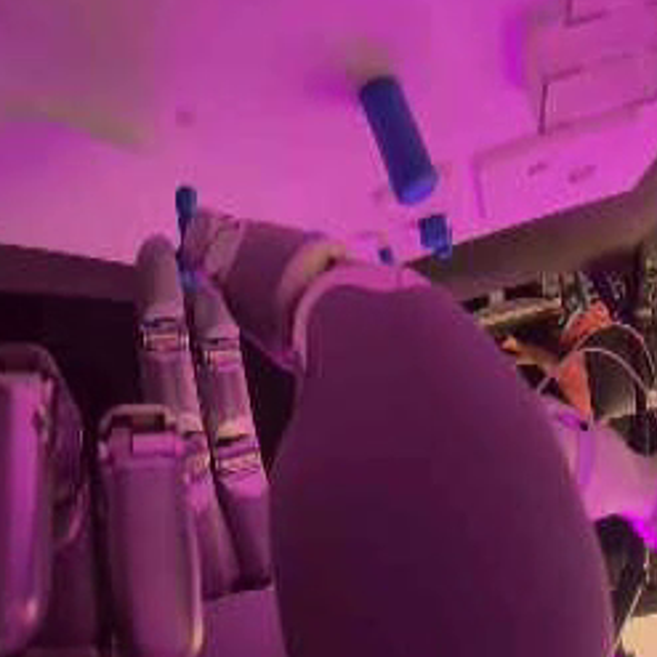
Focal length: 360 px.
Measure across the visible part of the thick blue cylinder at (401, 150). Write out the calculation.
True span ≈ 4.3 cm
Endpoints: (372, 81), (422, 199)
Span in the image = √((422 − 372)² + (199 − 81)²) = 128 px
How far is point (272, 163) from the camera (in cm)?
16.5
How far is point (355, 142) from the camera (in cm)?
16.0
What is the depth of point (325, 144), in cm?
15.8
